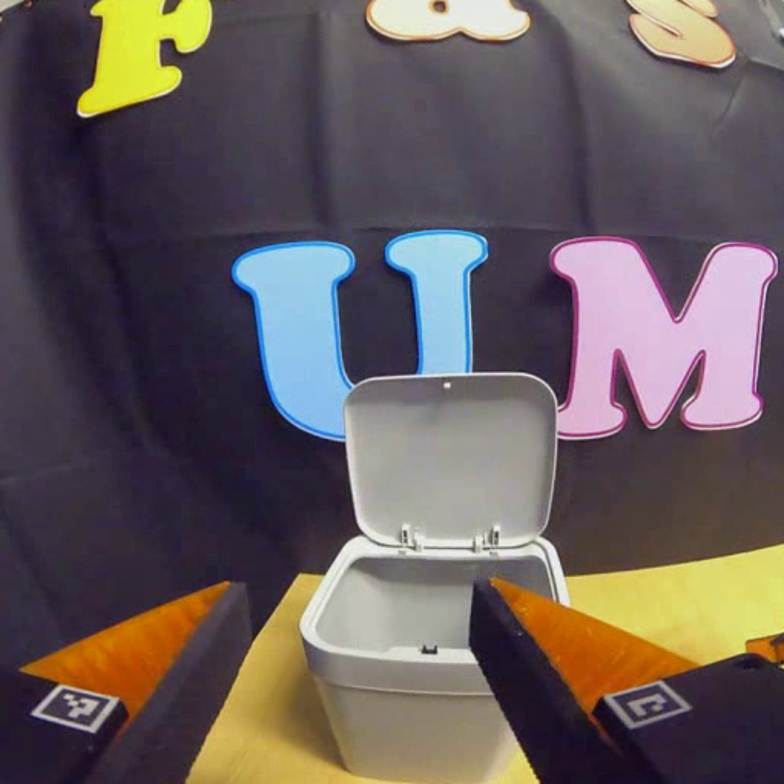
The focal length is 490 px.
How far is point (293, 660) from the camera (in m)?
0.637
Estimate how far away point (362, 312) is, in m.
0.645
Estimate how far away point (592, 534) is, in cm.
70.2
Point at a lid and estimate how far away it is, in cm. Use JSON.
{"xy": [451, 433], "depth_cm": 44.5}
